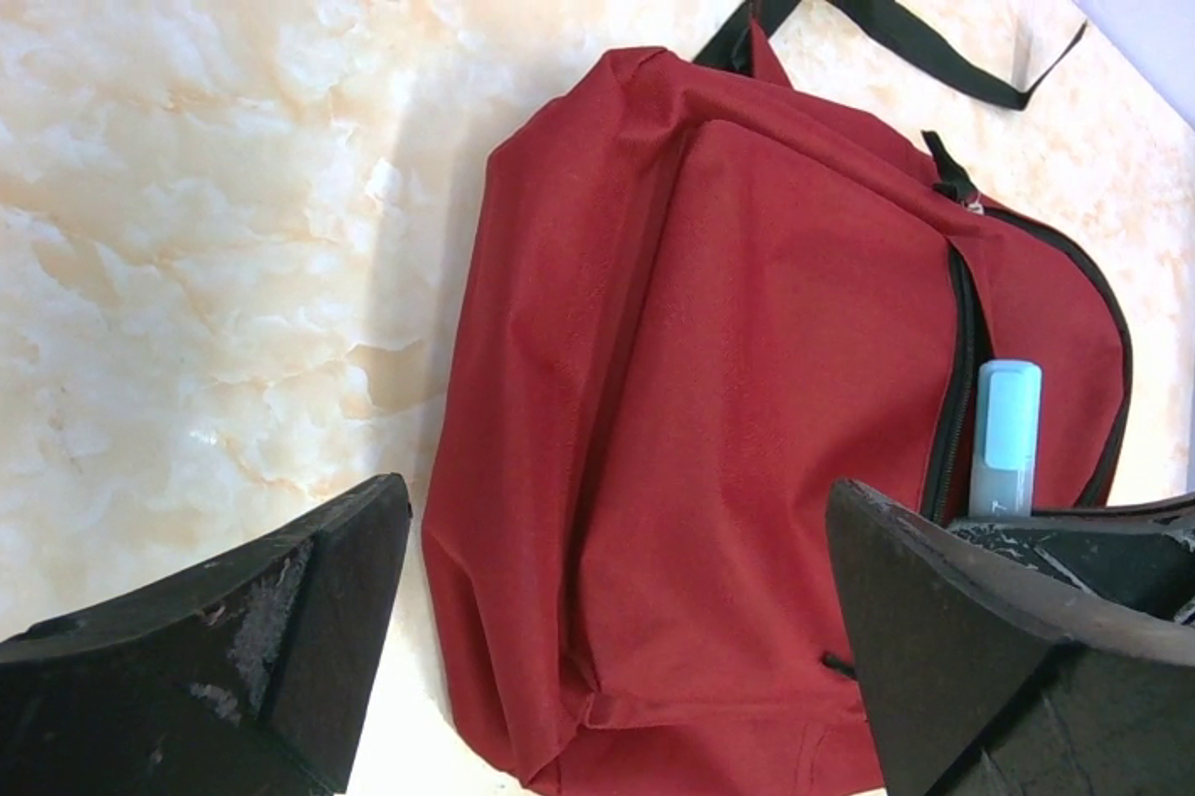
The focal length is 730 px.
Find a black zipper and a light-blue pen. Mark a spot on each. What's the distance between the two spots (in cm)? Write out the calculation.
Black zipper: pixel (1044, 231), depth ≈ 39.4 cm
Light-blue pen: pixel (1008, 378), depth ≈ 30.4 cm
Gap in the image plane ≈ 10.9 cm
Depth gap = 39.4 - 30.4 = 9.0 cm
Total distance = √(gap in the image plane² + depth gap²) = √(10.9² + 9.0²) = 14.1 cm
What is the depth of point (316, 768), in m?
0.105
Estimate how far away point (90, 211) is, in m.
0.244
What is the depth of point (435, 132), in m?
0.310
